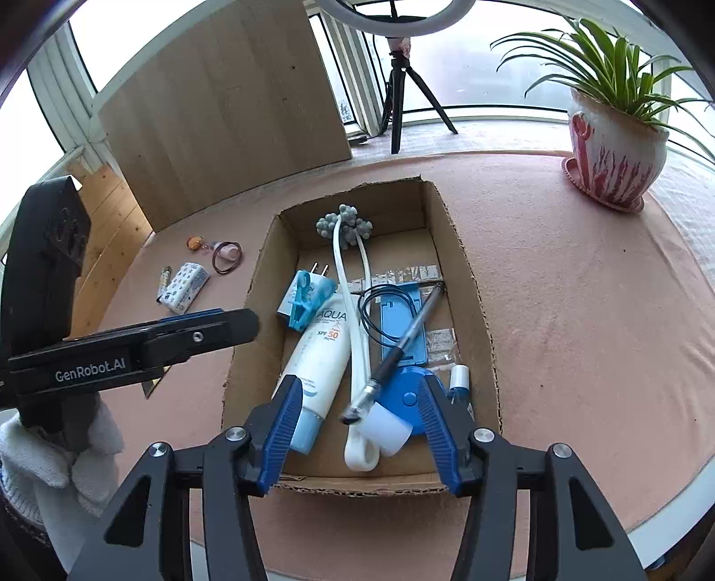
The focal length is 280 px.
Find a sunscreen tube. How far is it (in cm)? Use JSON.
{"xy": [320, 357], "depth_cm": 20.0}
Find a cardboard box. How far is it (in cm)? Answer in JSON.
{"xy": [469, 286], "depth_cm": 17.4}
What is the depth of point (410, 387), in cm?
18.2
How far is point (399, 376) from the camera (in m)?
0.19
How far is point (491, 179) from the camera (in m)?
0.32
